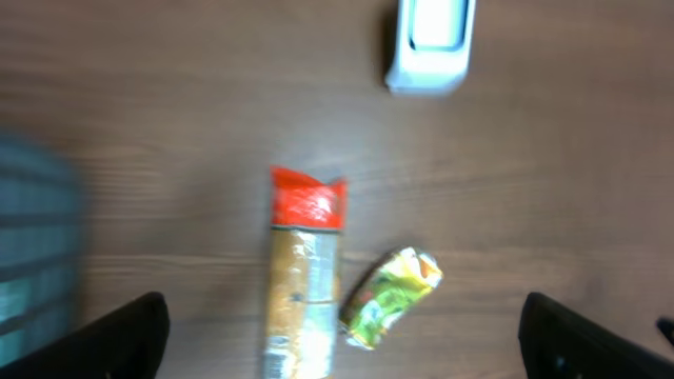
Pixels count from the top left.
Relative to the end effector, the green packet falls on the right.
